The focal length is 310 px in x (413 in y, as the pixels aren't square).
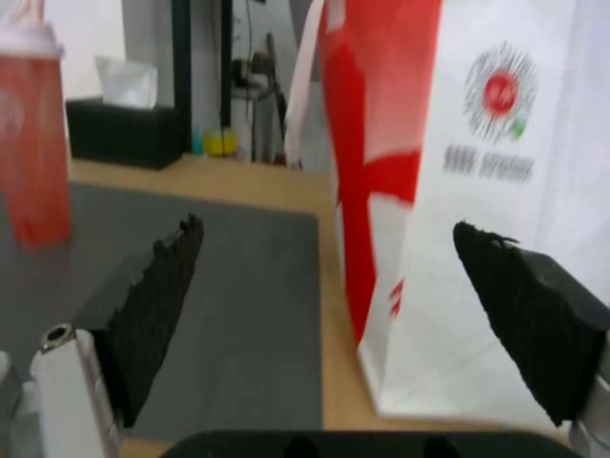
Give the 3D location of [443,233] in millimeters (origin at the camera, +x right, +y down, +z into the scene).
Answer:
(95, 3, 211)

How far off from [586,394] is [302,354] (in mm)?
249

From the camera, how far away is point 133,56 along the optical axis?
31.49 inches

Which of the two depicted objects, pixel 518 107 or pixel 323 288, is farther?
pixel 323 288

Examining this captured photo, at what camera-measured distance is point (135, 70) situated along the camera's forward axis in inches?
26.36

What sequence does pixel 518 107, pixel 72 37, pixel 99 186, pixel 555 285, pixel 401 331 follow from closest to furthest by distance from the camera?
pixel 555 285 → pixel 518 107 → pixel 401 331 → pixel 99 186 → pixel 72 37

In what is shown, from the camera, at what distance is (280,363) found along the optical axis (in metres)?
0.29

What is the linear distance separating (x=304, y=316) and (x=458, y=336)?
16.9cm

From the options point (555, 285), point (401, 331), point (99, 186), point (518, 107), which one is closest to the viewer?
point (555, 285)

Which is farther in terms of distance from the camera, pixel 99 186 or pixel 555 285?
pixel 99 186

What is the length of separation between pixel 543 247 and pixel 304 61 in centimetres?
21.3

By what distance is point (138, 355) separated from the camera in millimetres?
83

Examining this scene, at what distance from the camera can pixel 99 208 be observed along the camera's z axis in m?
0.50

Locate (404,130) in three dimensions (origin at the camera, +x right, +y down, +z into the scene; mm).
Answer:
(66, -49, 206)

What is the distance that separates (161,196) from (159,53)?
529 millimetres

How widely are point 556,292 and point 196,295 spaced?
1.129 ft

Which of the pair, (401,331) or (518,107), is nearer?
(518,107)

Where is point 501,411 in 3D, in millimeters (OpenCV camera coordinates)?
(152, 107, 237)

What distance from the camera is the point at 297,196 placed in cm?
65.4

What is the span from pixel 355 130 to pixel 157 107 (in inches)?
24.51

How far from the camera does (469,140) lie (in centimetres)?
19.6

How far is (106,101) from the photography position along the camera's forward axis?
0.68 metres

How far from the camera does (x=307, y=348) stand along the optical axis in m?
0.31
